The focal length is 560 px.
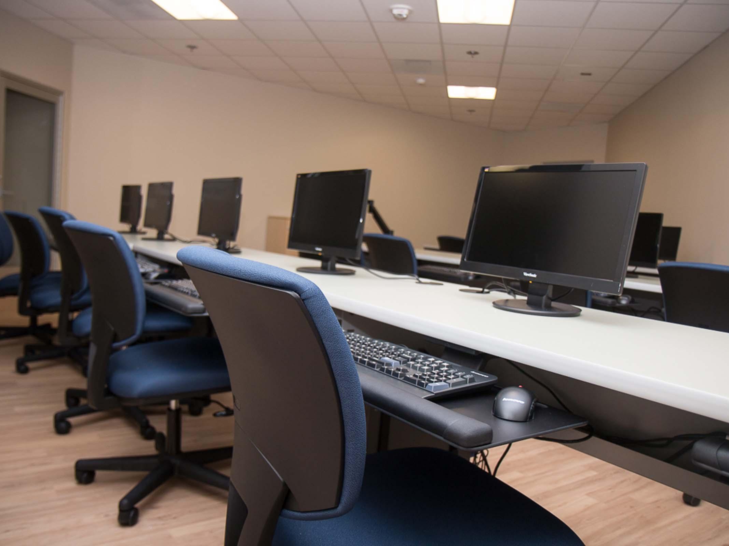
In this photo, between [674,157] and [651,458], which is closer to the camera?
[651,458]

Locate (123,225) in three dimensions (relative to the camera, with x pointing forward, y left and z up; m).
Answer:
(6.61, 2.80, 0.56)

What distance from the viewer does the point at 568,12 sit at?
4391mm

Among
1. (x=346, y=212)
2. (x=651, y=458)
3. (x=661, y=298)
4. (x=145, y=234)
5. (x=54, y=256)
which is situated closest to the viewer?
(x=651, y=458)

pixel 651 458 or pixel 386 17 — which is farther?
pixel 386 17

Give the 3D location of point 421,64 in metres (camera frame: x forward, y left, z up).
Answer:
(6.12, -0.63, 2.28)

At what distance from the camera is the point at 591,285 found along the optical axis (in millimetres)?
1298

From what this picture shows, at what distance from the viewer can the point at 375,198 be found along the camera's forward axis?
8.87m

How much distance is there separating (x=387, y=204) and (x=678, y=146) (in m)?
4.40

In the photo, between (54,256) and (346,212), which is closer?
(346,212)

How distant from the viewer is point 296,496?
76cm

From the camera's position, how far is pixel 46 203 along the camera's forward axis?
20.3 feet

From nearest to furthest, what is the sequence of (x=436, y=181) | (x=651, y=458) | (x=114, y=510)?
1. (x=651, y=458)
2. (x=114, y=510)
3. (x=436, y=181)

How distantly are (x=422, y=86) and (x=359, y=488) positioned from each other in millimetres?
7003

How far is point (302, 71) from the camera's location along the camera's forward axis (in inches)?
267

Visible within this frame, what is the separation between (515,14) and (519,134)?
5.88 metres

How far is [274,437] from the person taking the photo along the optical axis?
2.67 ft

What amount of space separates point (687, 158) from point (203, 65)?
5.45 meters

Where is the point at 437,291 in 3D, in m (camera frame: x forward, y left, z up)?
(1.74, -0.23, -0.06)

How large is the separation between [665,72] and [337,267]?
16.8 ft

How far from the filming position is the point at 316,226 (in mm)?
2429

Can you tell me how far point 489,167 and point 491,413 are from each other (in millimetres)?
913

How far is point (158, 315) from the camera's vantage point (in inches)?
95.2
